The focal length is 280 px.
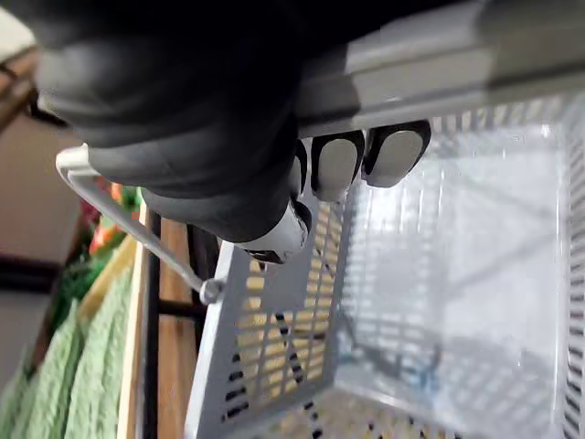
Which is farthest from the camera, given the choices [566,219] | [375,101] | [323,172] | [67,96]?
[566,219]

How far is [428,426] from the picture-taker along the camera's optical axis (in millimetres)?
261

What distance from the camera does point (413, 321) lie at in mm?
289

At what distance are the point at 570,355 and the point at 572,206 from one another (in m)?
0.13

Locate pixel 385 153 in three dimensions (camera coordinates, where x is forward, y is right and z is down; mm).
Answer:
(90, 33, -25)

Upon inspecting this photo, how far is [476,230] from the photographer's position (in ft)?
0.91

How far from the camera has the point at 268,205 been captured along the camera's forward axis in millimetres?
71

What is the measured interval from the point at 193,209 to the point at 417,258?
11.34 inches

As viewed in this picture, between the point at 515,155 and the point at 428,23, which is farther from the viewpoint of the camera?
the point at 515,155

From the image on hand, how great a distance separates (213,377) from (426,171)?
0.30m

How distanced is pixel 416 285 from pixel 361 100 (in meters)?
0.27

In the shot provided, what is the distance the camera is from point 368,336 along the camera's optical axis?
304 millimetres

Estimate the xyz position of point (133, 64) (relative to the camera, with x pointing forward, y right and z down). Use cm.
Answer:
(3.9, -2.1, -2.3)

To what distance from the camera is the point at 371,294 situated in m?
0.31

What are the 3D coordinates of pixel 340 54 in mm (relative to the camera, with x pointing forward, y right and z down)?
(60, 12, -38)

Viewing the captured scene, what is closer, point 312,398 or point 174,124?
point 174,124

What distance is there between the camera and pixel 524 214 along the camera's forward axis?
0.852ft

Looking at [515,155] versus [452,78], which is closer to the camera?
[452,78]

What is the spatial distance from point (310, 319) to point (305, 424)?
95mm

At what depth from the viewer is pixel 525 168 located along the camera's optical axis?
0.873 feet

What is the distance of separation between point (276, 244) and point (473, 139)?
0.29 metres

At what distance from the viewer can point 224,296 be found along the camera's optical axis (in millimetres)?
207

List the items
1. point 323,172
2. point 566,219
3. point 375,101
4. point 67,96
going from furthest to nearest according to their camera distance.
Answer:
point 566,219 > point 323,172 > point 375,101 > point 67,96
